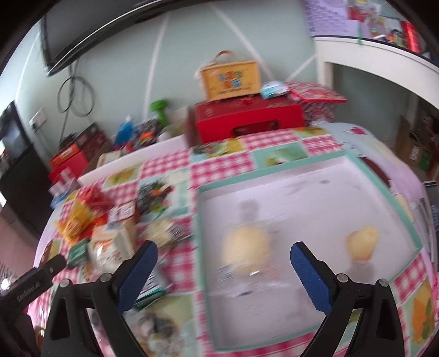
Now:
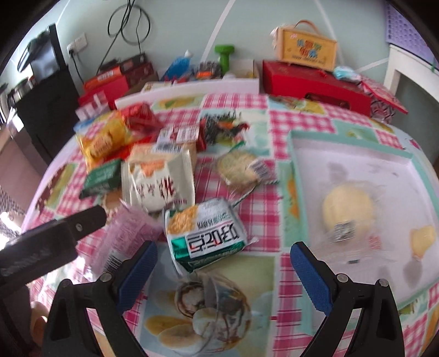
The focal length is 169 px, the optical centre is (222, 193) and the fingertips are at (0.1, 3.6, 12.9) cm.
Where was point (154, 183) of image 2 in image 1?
[108, 255]
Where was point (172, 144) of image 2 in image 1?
[116, 222]
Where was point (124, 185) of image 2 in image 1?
[92, 259]
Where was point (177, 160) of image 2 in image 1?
[118, 236]
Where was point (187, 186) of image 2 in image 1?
[127, 254]
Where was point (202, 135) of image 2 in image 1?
[137, 208]
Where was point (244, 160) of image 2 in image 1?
[163, 225]
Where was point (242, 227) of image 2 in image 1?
[163, 277]
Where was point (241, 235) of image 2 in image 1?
[159, 284]
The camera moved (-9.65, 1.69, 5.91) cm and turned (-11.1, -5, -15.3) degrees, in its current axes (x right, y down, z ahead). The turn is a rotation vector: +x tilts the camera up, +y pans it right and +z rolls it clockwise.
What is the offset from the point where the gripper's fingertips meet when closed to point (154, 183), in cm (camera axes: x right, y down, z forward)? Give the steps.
Match in image 1: (108, 255)
Lens distortion: too large to triangulate
Estimated depth ≈ 16.7 cm
Right of the camera ≈ -7.2 cm
Down from the camera ≈ -1.0 cm
From the fingertips = (right, down, depth) - fingertips = (-7.2, -1.0, 16.7) - (0.1, 3.6, 12.9) = (-7.3, -4.6, 3.8) cm
Is that point where the fingertips would close? no
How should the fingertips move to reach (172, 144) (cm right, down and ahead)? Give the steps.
Match in image 1: (116, 222)
Lens distortion: too large to triangulate
Estimated depth ≈ 19.6 cm
Right of the camera ≈ -6.2 cm
Down from the camera ≈ -6.1 cm
From the fingertips = (right, down, depth) - fingertips = (-6.2, -6.1, 19.6) - (0.1, 3.6, 12.9) = (-6.3, -9.7, 6.7) cm
Is that point where the fingertips would close? no
